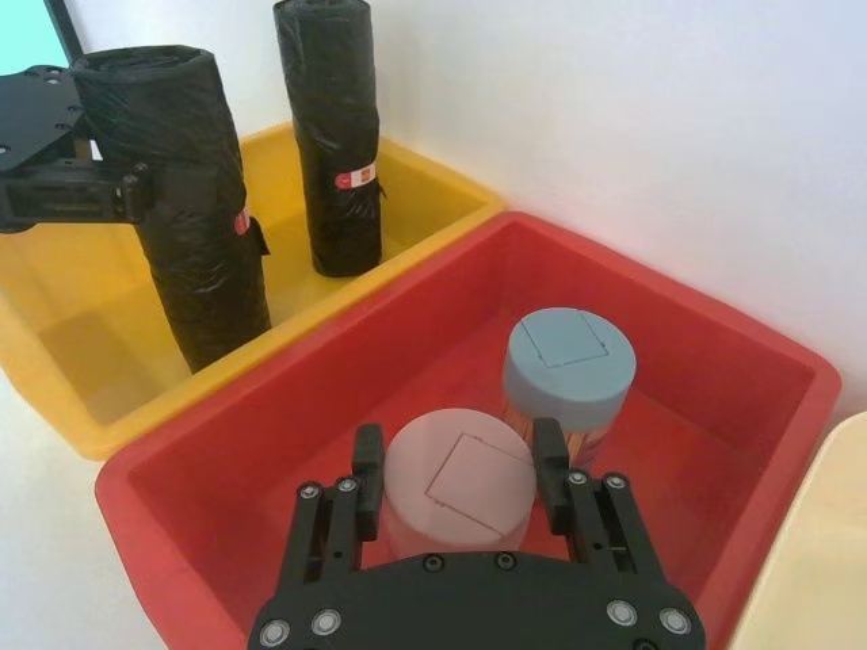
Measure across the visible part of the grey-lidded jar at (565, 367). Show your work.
Physical size ≈ 4.6 cm
Edges: (508, 343), (627, 393)
Apparent size = √((627 − 508)² + (393 − 343)²) = 129 px
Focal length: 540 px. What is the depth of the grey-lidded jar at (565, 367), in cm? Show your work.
Depth = focal length × physical size ÷ apparent size = 540 × 4.6 ÷ 129 = 19.3 cm
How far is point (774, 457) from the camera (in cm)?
18.6
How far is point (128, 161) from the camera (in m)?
0.18
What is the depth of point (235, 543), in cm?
22.2
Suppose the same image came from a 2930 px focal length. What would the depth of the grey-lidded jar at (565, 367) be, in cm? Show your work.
Depth = focal length × physical size ÷ apparent size = 2930 × 4.6 ÷ 129 = 104.5 cm
